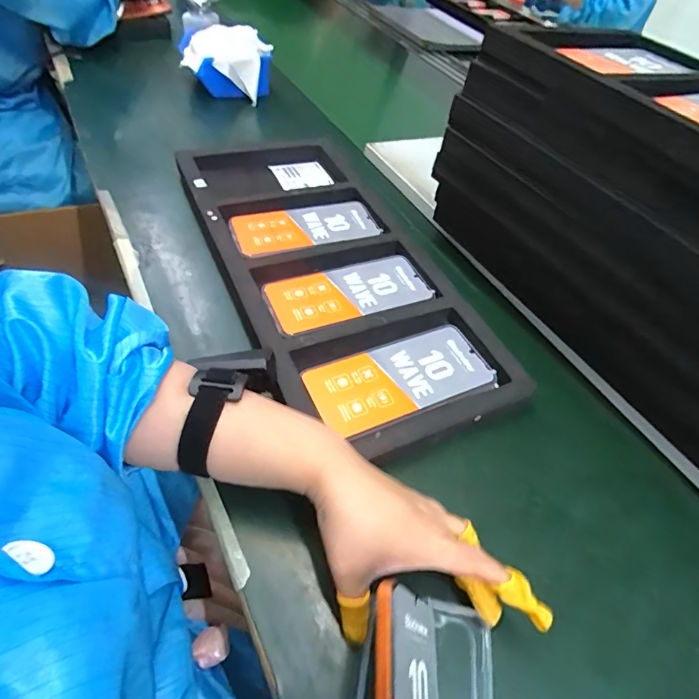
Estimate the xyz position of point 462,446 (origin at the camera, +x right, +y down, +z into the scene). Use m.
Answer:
(0.097, 0.084, 0.381)

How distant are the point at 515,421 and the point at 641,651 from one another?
0.186 metres

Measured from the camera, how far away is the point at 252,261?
0.470 metres

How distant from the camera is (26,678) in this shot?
0.157 m

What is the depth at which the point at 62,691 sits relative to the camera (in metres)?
0.161

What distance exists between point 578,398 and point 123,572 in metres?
0.417

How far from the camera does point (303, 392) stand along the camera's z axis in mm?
380

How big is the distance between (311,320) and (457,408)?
0.528 feet

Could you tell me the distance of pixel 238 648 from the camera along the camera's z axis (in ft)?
1.341

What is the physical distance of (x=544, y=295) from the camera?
460mm

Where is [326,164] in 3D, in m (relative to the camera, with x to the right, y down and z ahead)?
(-0.034, -0.268, 0.641)

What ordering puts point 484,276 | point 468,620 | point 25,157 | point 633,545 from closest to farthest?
point 468,620
point 633,545
point 484,276
point 25,157

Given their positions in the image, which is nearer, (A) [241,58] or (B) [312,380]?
(B) [312,380]

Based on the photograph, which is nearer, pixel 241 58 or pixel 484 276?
pixel 484 276

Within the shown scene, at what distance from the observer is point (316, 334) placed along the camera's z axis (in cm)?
41.3

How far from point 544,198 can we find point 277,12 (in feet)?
4.856

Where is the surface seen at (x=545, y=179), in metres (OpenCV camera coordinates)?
(0.176, -0.153, 0.400)

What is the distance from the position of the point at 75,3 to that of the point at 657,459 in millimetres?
1003

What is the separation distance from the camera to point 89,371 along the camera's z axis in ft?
0.869

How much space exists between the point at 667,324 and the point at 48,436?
430 mm

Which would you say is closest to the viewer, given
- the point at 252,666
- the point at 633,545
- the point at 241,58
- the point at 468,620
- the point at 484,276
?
the point at 468,620

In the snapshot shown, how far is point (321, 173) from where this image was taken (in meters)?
0.638
